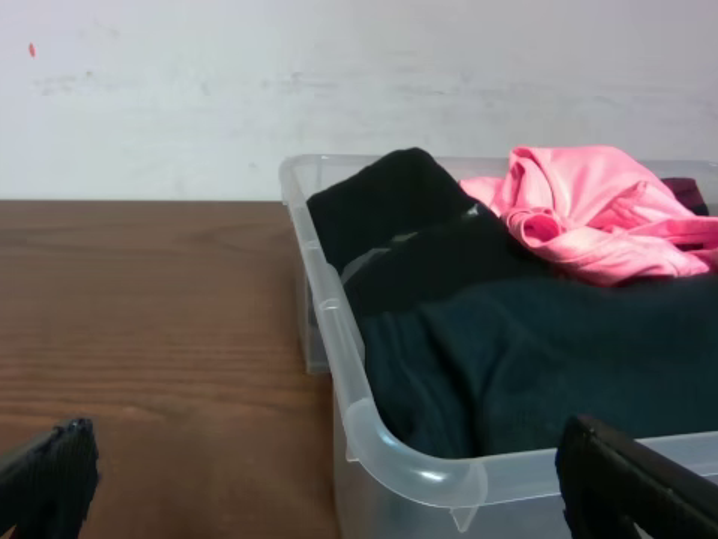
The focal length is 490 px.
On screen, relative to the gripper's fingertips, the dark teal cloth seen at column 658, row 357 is higher.
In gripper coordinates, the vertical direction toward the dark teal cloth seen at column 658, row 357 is down.
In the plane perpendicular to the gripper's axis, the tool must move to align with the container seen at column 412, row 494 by 2.7 centimetres right and 4.5 centimetres down.
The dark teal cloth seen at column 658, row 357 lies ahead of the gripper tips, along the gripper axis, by 9.3 centimetres.
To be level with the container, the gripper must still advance 2.4 centimetres.
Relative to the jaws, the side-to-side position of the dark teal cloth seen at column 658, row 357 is 14.1 centimetres right.
